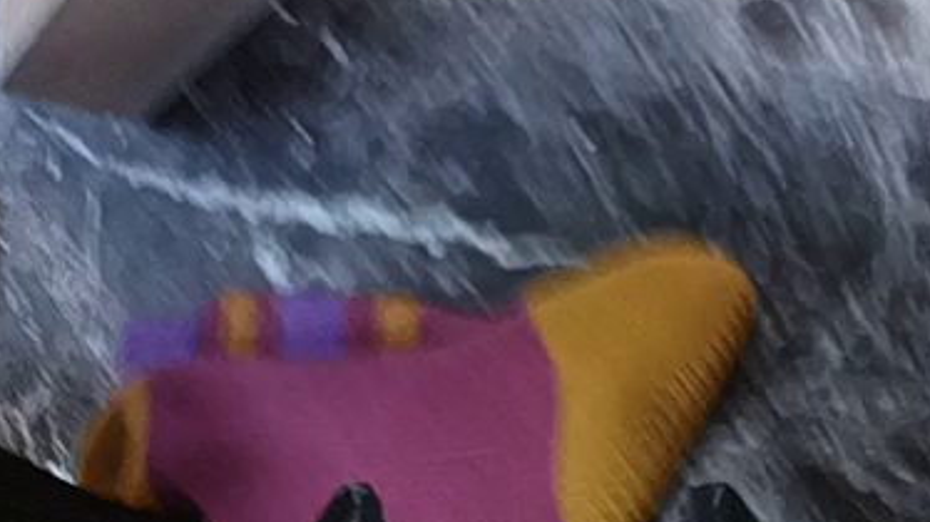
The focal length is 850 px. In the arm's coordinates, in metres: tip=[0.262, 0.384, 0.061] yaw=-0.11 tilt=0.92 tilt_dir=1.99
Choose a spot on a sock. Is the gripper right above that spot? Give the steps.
Sock: at (523, 443)
Going straight down, the gripper lands at: (743, 420)
Offset right in the image ~ -0.033 m
Offset up in the image ~ -0.004 m
Image right, in the arm's axes = (cos(yaw), sin(yaw)) = (cos(-0.11), sin(-0.11)) = (0.994, -0.110)
Image up, in the arm's axes = (-sin(yaw), cos(yaw)) = (0.110, 0.994)
Move = offset right * image right + offset up * image up = -0.033 * (0.994, -0.110) + (-0.004) * (0.110, 0.994) = (-0.033, 0.000) m
Goal = tip + move = (0.262, 0.384) + (-0.033, 0.000) = (0.229, 0.384) m
Distance to move = sqrt((-0.033)**2 + 0.000**2) = 0.033 m
Lined up (within 0.02 m)? 0.033 >= 0.02, so no
